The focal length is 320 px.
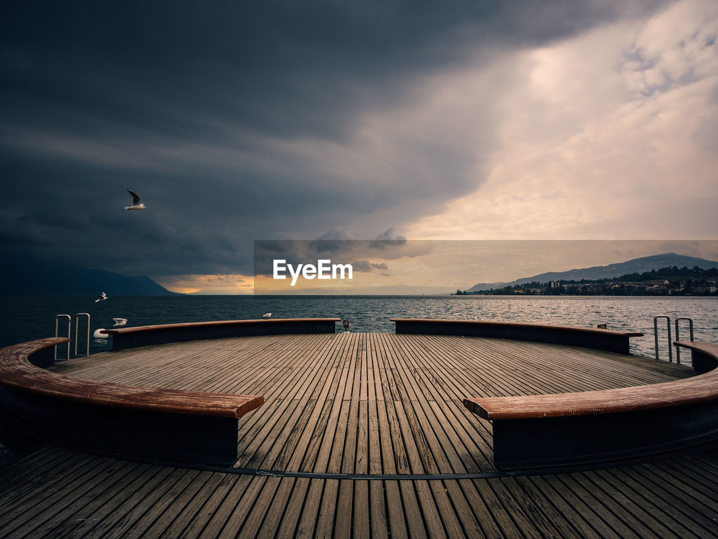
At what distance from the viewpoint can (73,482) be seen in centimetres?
260

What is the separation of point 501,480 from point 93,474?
325cm

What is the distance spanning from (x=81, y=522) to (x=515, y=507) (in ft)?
9.38

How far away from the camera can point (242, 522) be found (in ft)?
6.86

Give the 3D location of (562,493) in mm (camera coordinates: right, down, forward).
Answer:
(1499, 1658, 2281)

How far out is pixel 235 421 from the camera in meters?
2.80

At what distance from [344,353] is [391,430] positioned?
164 inches

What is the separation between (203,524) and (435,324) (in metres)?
8.88

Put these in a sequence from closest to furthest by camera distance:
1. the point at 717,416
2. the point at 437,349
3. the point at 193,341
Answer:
the point at 717,416, the point at 437,349, the point at 193,341

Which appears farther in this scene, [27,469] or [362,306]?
[362,306]

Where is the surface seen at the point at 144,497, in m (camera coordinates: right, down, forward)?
(-1.53, 1.65, 2.39)

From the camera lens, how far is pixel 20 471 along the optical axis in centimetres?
277

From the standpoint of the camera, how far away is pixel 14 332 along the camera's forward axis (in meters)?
26.4

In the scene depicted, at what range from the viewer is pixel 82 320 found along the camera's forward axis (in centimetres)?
4136

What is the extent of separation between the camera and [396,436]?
3.19 m

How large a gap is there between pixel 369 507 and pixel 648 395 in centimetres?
267

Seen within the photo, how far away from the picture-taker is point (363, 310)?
56018mm

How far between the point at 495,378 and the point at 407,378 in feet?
4.72

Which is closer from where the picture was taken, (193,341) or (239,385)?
(239,385)

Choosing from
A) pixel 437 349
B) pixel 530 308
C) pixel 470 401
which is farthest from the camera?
pixel 530 308

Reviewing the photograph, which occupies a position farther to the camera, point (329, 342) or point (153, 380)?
point (329, 342)

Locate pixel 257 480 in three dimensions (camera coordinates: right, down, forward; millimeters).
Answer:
(-778, 1650, 2538)

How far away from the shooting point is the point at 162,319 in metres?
40.1
